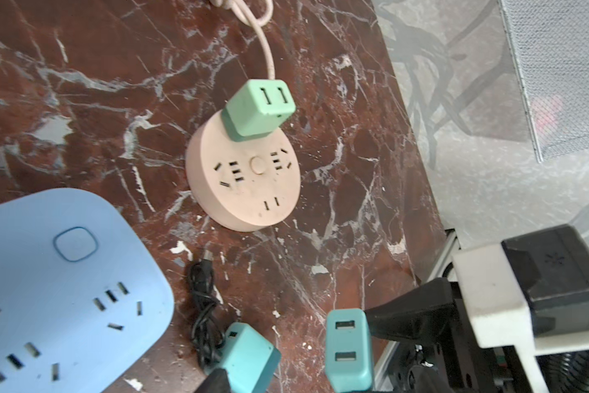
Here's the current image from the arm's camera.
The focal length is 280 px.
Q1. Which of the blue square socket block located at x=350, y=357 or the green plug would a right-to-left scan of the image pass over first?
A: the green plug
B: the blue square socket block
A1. B

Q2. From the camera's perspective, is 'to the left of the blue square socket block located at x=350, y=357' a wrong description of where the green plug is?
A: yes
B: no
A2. B

